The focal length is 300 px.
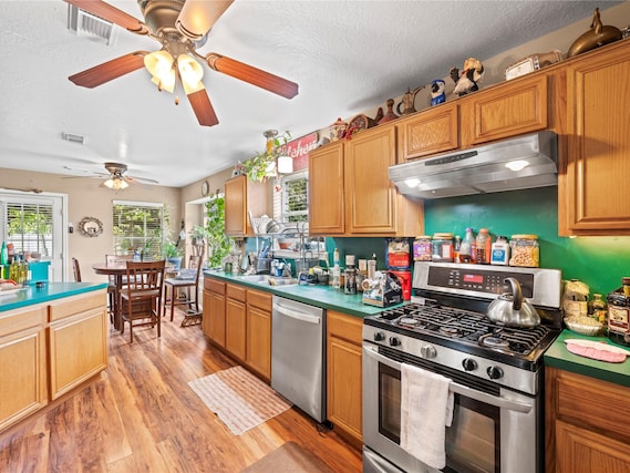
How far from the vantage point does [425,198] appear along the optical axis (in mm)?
2222

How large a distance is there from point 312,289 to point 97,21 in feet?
7.28

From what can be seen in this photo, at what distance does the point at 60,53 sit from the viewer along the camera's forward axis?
1829 millimetres

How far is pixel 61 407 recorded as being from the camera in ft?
7.59

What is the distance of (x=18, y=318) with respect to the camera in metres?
1.95

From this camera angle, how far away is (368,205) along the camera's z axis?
7.38 feet

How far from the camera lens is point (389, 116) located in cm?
220

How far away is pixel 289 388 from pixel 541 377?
171 centimetres

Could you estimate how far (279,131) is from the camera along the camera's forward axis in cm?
326

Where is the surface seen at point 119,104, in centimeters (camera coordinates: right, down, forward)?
(-173, -116, 256)

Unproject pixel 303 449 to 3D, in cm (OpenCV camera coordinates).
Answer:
(-8, 136, 192)

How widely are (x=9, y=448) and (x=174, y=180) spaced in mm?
4798

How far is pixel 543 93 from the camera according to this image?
149 cm

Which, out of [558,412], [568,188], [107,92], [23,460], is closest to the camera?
[558,412]

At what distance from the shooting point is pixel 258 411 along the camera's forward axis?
230 centimetres

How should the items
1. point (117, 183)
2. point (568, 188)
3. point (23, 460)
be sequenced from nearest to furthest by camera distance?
point (568, 188) < point (23, 460) < point (117, 183)

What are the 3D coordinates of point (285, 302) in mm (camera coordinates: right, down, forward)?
(-247, 535, 2403)

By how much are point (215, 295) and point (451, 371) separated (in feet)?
9.08

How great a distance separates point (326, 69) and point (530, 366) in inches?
80.1

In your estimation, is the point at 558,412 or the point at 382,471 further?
the point at 382,471

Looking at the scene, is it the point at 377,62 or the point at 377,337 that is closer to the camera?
the point at 377,337

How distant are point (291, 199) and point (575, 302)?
8.67ft

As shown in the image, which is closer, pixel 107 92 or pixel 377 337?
pixel 377 337
